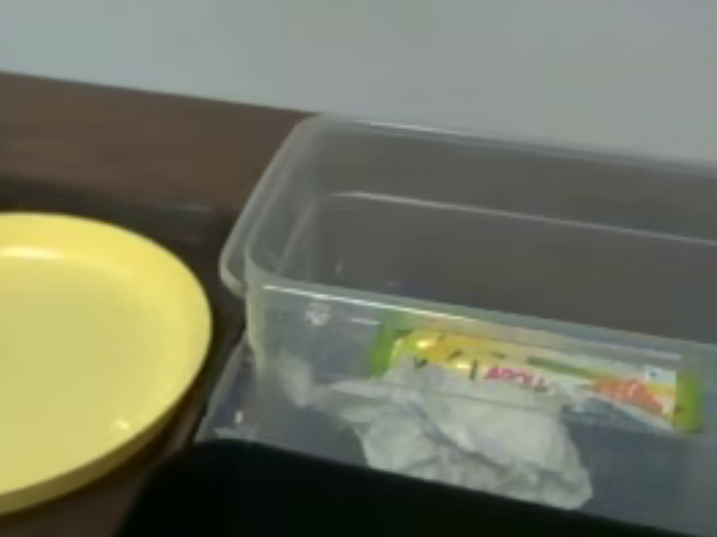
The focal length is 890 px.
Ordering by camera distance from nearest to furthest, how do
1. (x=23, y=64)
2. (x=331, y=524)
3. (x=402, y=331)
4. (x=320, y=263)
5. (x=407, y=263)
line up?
(x=402, y=331)
(x=331, y=524)
(x=320, y=263)
(x=407, y=263)
(x=23, y=64)

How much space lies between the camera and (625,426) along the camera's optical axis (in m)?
0.270

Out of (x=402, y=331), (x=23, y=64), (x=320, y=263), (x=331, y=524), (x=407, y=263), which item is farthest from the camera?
(x=23, y=64)

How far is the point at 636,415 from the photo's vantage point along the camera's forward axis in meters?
0.271

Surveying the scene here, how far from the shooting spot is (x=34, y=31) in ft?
2.050

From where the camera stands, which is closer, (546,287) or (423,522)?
(423,522)

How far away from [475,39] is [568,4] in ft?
0.205

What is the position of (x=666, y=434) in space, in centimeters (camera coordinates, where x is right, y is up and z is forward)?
(9.4, -5.1, 27.1)

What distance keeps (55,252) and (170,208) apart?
0.071 metres

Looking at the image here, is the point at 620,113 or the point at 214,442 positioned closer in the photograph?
the point at 214,442

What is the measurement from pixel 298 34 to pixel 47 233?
24.3 cm

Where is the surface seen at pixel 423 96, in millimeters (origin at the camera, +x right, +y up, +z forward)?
(45, 117, 600)

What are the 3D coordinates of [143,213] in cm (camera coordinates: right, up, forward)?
(-11.5, 2.9, 47.2)

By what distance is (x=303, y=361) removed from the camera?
0.277m

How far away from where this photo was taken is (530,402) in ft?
0.913

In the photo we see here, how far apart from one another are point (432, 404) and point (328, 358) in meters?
0.039

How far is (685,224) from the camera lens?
36.3 centimetres

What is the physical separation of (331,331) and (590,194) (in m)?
0.147

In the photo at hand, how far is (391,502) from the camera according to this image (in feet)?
0.922

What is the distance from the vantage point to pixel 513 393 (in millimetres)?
279

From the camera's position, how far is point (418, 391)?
284 millimetres

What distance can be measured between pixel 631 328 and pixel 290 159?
0.173 m

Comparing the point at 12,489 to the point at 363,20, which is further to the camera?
the point at 363,20
